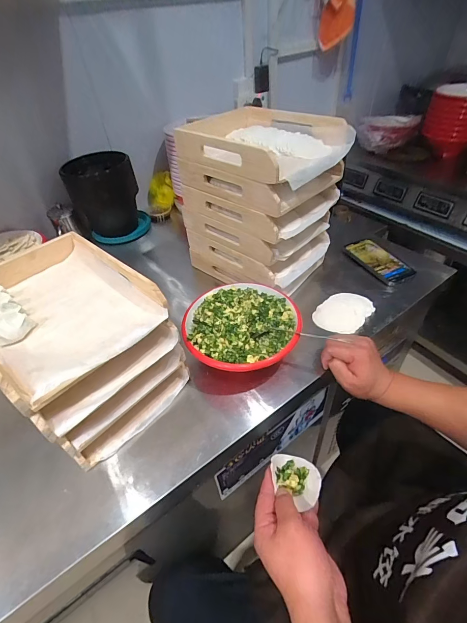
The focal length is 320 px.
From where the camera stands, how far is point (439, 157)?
3.898 ft

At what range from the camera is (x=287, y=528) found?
1.111 feet

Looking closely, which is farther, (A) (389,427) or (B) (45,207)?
(B) (45,207)

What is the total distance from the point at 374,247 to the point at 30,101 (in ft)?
3.01

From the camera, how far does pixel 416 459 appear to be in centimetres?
55.3

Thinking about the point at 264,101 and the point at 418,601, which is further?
the point at 264,101

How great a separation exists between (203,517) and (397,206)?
1223 millimetres

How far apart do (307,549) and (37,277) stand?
20.43 inches

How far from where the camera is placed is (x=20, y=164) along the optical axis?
31.92 inches

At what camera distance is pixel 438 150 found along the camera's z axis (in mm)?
1169

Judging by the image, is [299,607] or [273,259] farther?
[273,259]

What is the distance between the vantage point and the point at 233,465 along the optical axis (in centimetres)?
53.2

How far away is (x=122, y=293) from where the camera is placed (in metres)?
0.47

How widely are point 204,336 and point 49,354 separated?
21.2 centimetres

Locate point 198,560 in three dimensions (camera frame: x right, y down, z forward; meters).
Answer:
(-0.070, 0.495, 0.630)

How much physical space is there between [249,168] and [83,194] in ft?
1.69

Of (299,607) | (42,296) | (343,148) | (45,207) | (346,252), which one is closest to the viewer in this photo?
(299,607)

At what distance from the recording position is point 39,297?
1.548 feet

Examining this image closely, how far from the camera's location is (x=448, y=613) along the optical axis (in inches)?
9.88

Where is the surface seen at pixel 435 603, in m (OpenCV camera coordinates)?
(0.163, 0.236, 0.255)

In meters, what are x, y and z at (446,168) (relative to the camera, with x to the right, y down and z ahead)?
(0.807, -0.543, 1.201)

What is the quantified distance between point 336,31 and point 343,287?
0.88 m

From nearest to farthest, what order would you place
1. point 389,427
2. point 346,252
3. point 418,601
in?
point 418,601 < point 389,427 < point 346,252
